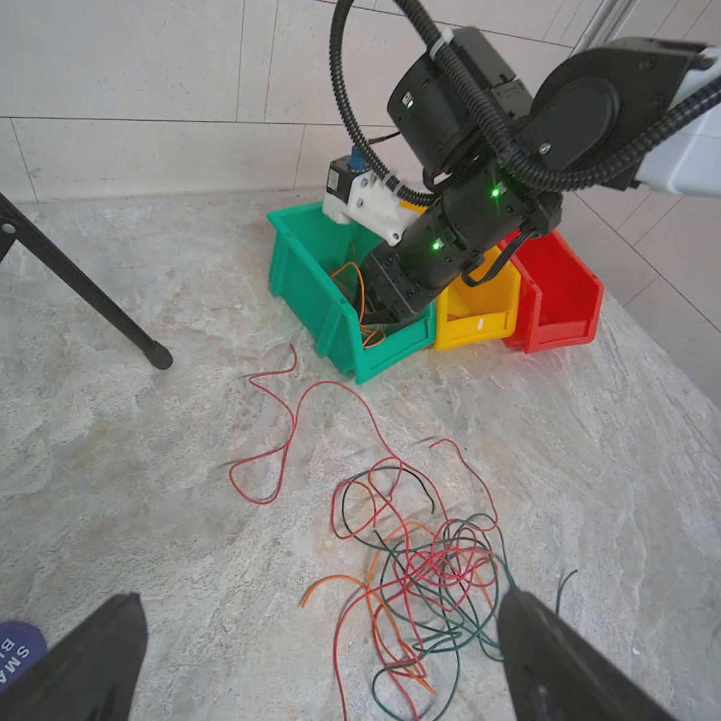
Would a 53 cm advance of the TCP along its approach vector fall short of the yellow bin at <470, 324>? Return a boolean.
Answer: false
L/R offset to the yellow bin at <470, 324> from the tips in cm?
Answer: 16.4 cm right
